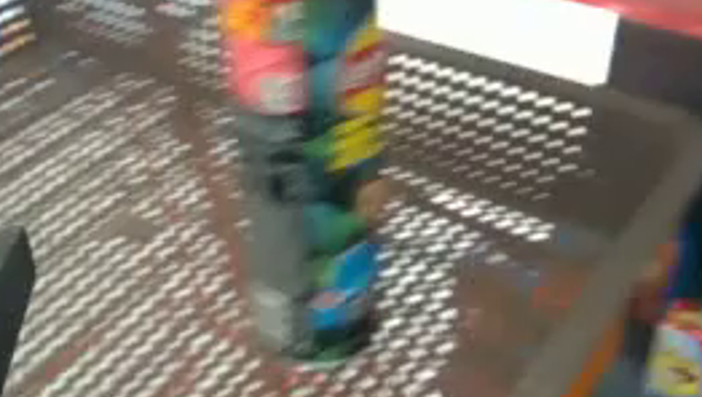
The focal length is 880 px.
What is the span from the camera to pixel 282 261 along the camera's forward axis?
1.285 ft

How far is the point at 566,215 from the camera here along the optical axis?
52.1 cm

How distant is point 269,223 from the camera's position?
0.38 metres

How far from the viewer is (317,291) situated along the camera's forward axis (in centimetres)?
40.1

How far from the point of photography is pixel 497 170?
0.54 metres

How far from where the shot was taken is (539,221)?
0.53 m

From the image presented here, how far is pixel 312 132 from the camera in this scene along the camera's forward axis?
0.35 metres

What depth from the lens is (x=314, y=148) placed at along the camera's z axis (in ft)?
1.16

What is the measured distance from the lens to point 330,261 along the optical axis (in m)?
0.39
